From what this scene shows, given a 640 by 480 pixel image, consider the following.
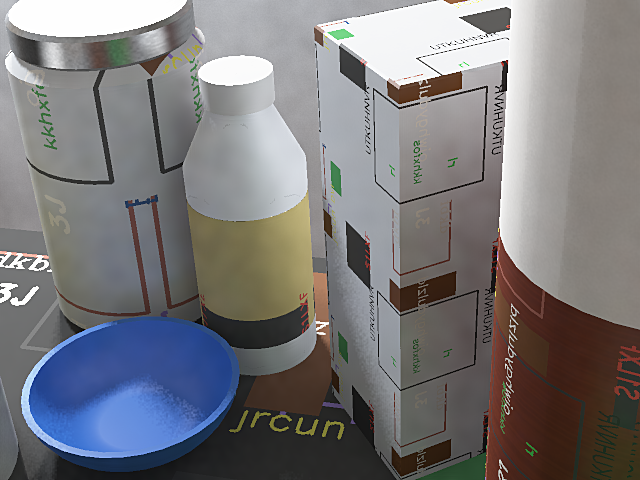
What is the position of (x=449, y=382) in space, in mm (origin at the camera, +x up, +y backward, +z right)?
(-53, -385, 48)

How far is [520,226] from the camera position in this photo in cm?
24.5

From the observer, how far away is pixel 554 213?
23.0 centimetres

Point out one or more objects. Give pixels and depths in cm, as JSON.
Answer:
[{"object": "bowl", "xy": [131, 392], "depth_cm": 45.0}]

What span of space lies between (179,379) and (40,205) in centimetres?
10.1

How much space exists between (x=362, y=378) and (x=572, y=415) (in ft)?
0.54

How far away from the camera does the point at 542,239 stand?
0.777ft

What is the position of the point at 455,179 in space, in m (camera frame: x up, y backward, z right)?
(0.020, -0.339, 0.045)

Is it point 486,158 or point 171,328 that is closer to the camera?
point 486,158

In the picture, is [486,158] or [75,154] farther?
[75,154]

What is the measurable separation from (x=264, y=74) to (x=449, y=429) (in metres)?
0.16

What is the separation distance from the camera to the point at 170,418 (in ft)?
1.43

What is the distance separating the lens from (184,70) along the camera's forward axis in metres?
0.43

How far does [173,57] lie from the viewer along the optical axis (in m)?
0.43

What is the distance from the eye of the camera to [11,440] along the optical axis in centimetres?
37.1

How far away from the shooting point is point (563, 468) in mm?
261

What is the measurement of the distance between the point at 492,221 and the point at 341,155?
0.192 ft

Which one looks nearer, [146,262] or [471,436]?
[471,436]
